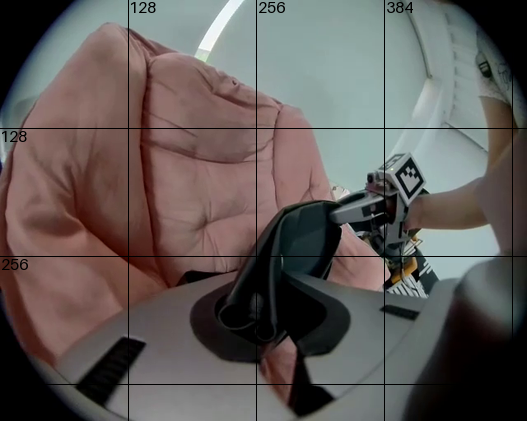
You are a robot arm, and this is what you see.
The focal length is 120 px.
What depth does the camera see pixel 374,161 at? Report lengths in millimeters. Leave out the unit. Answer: 980
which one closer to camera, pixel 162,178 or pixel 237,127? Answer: pixel 162,178
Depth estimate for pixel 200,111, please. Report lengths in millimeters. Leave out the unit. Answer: 180
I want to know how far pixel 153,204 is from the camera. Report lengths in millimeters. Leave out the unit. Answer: 165
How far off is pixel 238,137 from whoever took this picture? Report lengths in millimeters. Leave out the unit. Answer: 268
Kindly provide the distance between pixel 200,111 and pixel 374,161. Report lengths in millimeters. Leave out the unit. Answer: 1517
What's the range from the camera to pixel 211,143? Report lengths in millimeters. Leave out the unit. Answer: 234
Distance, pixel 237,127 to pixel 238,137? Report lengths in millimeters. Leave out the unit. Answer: 25
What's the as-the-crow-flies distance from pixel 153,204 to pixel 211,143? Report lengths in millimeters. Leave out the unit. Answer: 165
